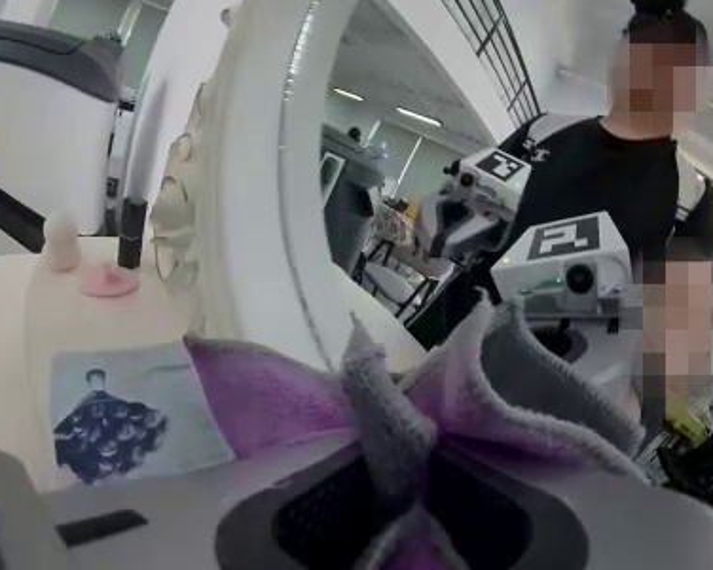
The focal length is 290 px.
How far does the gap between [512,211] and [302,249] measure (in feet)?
0.906

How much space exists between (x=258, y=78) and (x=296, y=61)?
0.098 ft

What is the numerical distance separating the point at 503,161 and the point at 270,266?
1.107 ft

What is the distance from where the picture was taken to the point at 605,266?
5.01 inches

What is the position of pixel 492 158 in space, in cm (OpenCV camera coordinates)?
(17.6, -17.3, 33.9)

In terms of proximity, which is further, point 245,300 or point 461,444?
point 245,300

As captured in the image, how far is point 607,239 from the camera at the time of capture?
13.7 cm

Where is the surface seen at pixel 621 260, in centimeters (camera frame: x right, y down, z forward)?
(15.0, -1.6, 12.3)

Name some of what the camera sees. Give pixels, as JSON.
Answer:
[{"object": "printed card", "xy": [114, 415]}, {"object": "vanity mirror", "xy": [260, 133]}, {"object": "purple-and-grey cloth", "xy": [429, 392]}, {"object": "dark tube", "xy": [131, 233]}, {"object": "pink dish", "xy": [107, 283]}]

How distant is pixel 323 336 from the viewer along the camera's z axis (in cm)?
14.3

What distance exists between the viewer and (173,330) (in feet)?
0.742

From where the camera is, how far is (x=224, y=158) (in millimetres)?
144

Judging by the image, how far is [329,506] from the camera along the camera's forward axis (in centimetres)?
7.4

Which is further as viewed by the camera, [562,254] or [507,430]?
[562,254]

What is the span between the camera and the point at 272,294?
0.140m

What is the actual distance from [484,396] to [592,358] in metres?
0.073

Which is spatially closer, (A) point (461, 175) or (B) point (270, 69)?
(B) point (270, 69)

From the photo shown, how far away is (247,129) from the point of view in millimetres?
148
